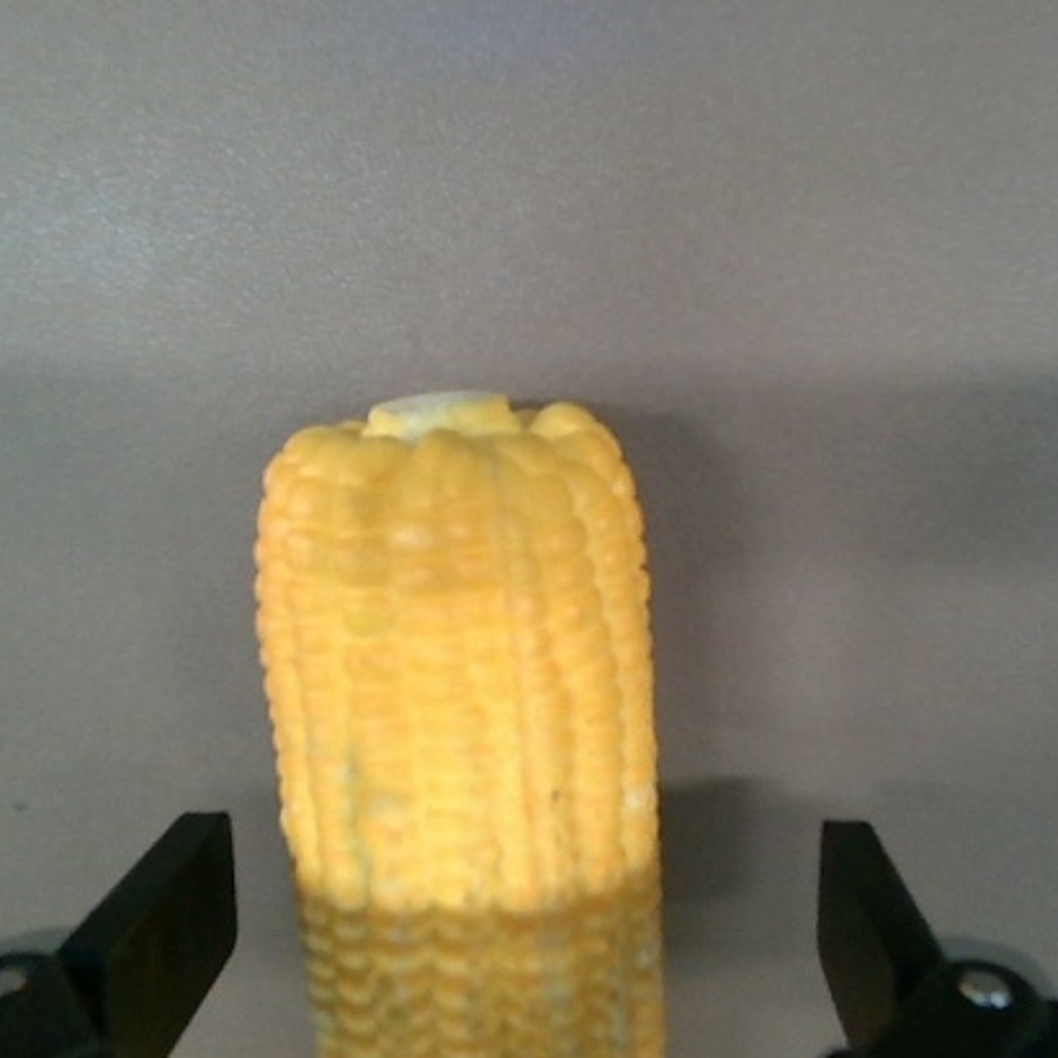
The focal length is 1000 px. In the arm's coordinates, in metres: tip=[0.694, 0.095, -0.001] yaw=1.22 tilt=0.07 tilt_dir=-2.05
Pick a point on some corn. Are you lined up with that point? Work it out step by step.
Corn: at (454, 631)
Where the gripper would land: (535, 842)
Offset right in the picture ~ -0.003 m
Offset up in the picture ~ 0.048 m
Picture right, in the arm's axes = (cos(yaw), sin(yaw)) = (cos(1.22), sin(1.22)) = (0.344, 0.939)
Picture up, in the arm's axes = (-sin(yaw), cos(yaw)) = (-0.939, 0.344)
Move = offset right * picture right + offset up * picture up = -0.003 * (0.344, 0.939) + 0.048 * (-0.939, 0.344) = (-0.046, 0.014) m
New position = tip + move = (0.694, 0.095) + (-0.046, 0.014) = (0.648, 0.109) m
Length of the move = sqrt((-0.046)**2 + 0.014**2) = 0.048 m
Lined up (within 0.02 m)? 0.048 >= 0.02, so no
